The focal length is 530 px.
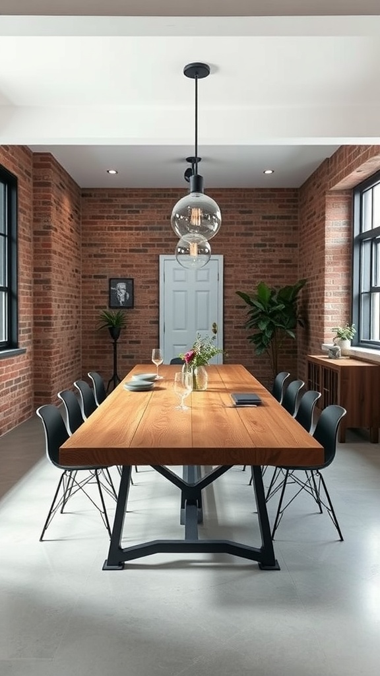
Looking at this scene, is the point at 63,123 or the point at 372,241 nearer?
the point at 63,123

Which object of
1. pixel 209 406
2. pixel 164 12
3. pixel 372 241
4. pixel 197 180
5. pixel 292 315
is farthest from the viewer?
pixel 292 315

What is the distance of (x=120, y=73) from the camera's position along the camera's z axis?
379 centimetres

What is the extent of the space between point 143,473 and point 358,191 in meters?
4.31

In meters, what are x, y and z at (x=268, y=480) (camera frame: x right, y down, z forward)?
(0.62, 1.12, 4.16)

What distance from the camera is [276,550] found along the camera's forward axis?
2854 mm

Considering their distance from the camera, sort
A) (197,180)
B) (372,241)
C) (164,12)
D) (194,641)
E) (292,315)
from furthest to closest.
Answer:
1. (292,315)
2. (372,241)
3. (197,180)
4. (164,12)
5. (194,641)

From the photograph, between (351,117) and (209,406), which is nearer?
(209,406)

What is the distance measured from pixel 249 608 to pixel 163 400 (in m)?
1.28

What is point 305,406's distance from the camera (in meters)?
3.55

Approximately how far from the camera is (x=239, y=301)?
27.4ft

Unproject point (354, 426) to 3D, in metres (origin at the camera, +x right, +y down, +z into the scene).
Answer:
(1.62, 0.88, 5.22)

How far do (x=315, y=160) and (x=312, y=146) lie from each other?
0.61 metres

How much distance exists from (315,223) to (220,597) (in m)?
5.77

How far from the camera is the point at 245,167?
6992mm

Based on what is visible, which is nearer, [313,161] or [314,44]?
[314,44]

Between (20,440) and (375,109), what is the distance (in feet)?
14.3

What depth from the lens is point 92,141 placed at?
4.61 metres

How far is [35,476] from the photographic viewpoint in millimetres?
4117

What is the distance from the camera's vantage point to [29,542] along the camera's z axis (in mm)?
2932

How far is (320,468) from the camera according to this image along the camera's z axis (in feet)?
9.31

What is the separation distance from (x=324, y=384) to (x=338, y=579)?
3505 mm

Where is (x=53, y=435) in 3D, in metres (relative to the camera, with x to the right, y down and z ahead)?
(-0.79, 0.56, 3.05)
